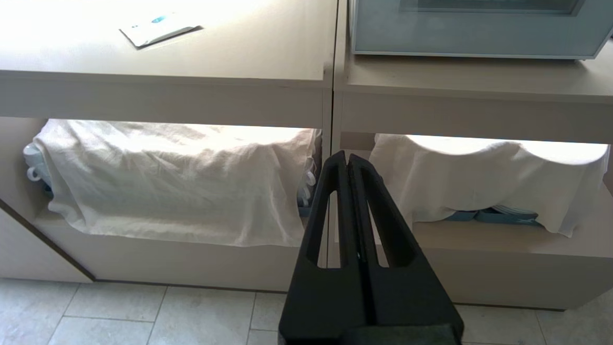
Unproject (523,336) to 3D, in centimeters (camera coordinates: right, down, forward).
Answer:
(72.8, 55.1, 110.6)

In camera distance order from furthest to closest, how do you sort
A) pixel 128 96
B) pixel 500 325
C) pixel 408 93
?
1. pixel 500 325
2. pixel 128 96
3. pixel 408 93

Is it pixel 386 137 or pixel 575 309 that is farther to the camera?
pixel 575 309

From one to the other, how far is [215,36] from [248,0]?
6.08 inches

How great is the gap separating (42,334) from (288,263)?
0.895 meters

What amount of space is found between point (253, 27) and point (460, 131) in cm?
41.2

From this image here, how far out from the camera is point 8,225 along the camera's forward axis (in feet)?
3.160

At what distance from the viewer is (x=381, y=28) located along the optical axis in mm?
513

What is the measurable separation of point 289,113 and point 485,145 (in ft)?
1.593

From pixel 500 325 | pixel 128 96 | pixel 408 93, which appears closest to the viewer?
pixel 408 93

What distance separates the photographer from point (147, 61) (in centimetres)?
56.8

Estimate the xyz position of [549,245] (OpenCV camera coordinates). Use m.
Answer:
(0.642, 0.192, 0.876)

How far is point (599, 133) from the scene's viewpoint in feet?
1.782

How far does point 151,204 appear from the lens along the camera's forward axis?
94.8 cm

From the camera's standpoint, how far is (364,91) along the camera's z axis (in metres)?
0.525

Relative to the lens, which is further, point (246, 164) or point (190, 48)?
point (246, 164)

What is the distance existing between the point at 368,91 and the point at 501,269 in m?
0.734

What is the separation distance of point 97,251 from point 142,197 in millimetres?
298

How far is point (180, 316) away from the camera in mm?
1190

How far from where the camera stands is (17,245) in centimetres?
105.7

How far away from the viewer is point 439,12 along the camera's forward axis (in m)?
0.491

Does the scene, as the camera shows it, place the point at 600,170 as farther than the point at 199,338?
No

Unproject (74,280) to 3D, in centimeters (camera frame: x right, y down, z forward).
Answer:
(-83.8, 39.0, 124.7)
